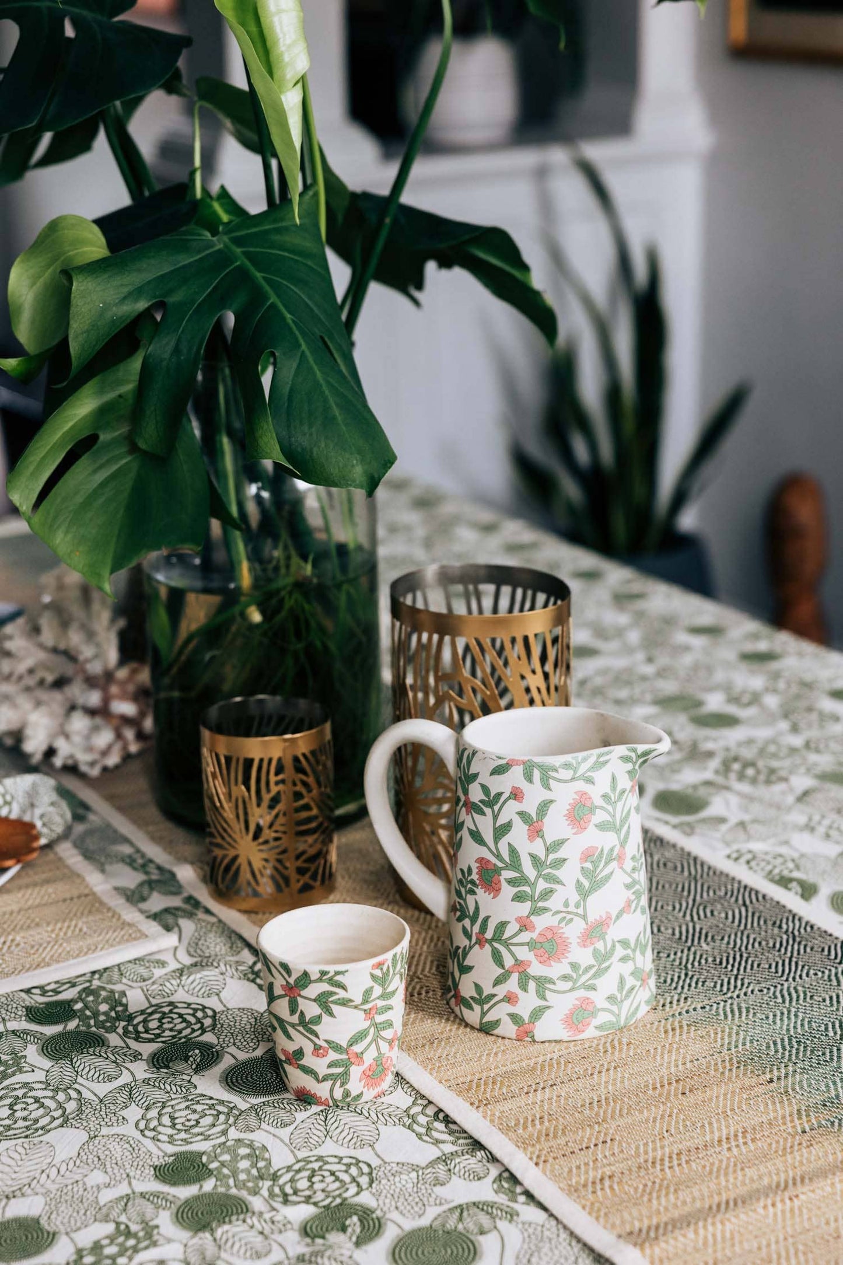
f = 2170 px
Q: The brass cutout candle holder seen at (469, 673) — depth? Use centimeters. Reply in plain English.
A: The brass cutout candle holder seen at (469, 673) is at a depth of 132.2 centimeters.
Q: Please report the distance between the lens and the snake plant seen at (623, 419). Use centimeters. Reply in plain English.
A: The camera sees the snake plant seen at (623, 419) at a depth of 270.4 centimeters.
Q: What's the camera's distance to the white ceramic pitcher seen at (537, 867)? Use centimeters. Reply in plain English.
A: From where the picture was taken, the white ceramic pitcher seen at (537, 867) is about 120.3 centimeters away.
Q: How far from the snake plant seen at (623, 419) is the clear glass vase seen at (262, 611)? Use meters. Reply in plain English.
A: Straight-line distance, the clear glass vase seen at (262, 611) to the snake plant seen at (623, 419): 1.423 meters.
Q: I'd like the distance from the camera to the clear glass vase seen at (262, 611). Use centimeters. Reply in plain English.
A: The clear glass vase seen at (262, 611) appears at a camera distance of 134.8 centimeters.
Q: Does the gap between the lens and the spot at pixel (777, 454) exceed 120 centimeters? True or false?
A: true
